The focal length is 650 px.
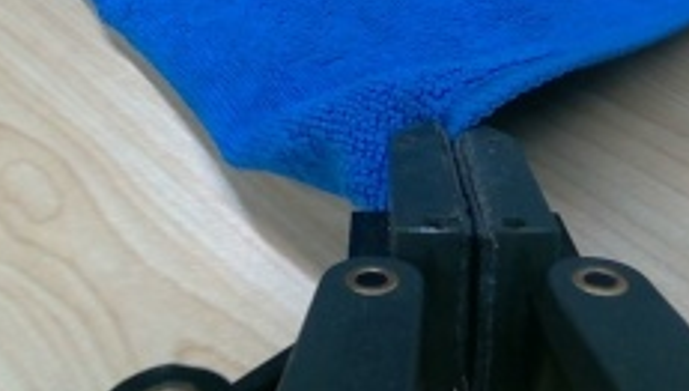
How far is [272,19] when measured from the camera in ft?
0.64

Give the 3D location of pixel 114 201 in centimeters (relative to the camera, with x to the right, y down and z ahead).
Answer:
(-6.0, 0.1, 17.7)

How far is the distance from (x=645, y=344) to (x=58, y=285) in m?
0.15

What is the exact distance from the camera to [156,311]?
0.16 meters

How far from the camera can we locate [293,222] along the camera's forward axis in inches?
6.53

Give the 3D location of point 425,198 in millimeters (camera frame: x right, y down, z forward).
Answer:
(11, 0, 85)

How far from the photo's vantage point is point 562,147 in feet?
0.54

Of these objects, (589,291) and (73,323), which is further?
(73,323)

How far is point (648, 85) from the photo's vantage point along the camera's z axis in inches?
6.66

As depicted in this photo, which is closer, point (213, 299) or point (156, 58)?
point (213, 299)

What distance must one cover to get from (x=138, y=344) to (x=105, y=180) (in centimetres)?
4.8

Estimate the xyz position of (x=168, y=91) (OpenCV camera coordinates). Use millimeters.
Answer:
(-51, -31, 192)

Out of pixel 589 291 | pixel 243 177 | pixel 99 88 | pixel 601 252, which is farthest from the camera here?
pixel 99 88

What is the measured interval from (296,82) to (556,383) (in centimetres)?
12.6

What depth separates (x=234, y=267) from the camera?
0.535 ft

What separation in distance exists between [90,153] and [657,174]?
15.1 centimetres

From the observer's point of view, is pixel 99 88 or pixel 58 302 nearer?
pixel 58 302

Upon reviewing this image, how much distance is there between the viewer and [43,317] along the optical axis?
0.16m

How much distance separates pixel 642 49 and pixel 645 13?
1.1 cm

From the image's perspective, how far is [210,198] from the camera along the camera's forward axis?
0.17 m

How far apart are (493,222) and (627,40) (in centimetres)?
11.6

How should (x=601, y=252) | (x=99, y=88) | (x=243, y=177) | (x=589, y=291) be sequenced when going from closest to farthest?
(x=589, y=291)
(x=601, y=252)
(x=243, y=177)
(x=99, y=88)

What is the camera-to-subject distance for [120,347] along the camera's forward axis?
158 millimetres
